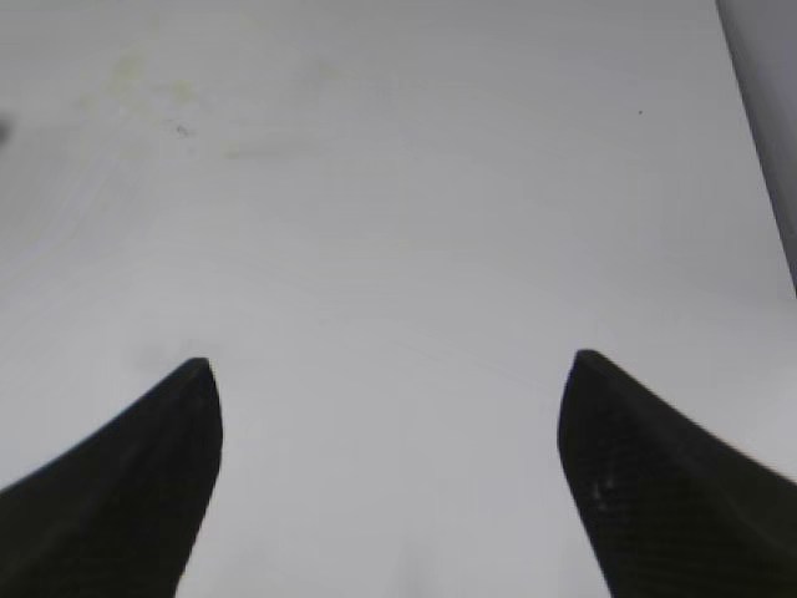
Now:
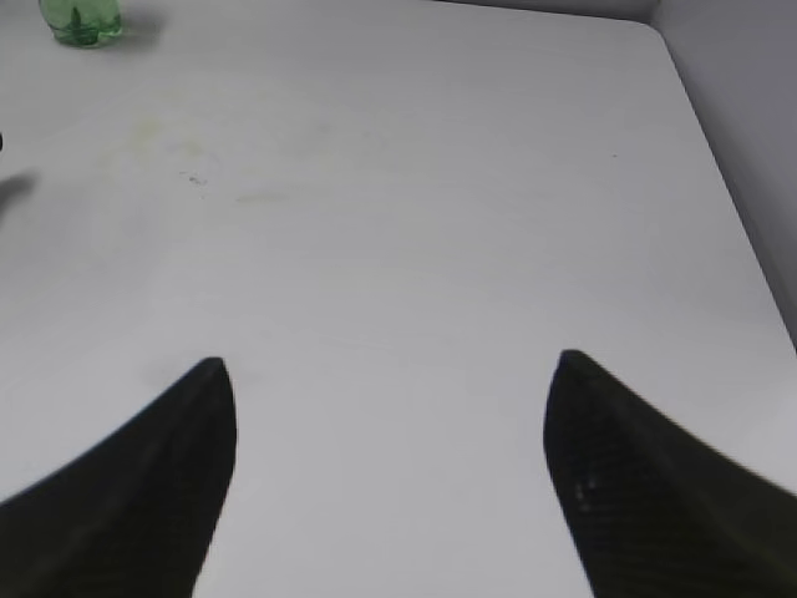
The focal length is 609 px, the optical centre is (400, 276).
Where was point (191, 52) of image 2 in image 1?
out of view
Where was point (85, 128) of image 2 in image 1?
[60, 65]
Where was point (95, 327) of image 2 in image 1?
[75, 297]
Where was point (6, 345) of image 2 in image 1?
out of view
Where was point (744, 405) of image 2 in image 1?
[752, 400]
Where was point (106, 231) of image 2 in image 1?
[85, 187]
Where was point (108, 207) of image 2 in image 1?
[87, 159]
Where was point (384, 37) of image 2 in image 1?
out of view
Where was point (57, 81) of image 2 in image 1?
[30, 7]
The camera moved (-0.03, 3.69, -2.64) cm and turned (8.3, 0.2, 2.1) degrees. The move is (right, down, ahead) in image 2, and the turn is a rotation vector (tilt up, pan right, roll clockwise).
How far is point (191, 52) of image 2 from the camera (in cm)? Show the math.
Same point in image 1: out of view, so can't triangulate
Depth by eye ~ 52.6 cm
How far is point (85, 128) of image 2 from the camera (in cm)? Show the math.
Same point in image 1: (60, 65)
Lens distortion: small
With the camera's turn undone = (60, 65) rotated by (-8.3, -0.2, -2.1) degrees = (64, 171)
Parallax in y = 171 - 128 = 43 px
Pixels from centre = 171 - 276 = -105 px
Depth = (focal length * move down - pixels from centre * move ahead) / parallax = (609 * 3.69 - (-105) * (-2.64)) / 43 = (2247.21 - 277.2) / 43 = 1970.01 / 43 = 45.8 cm
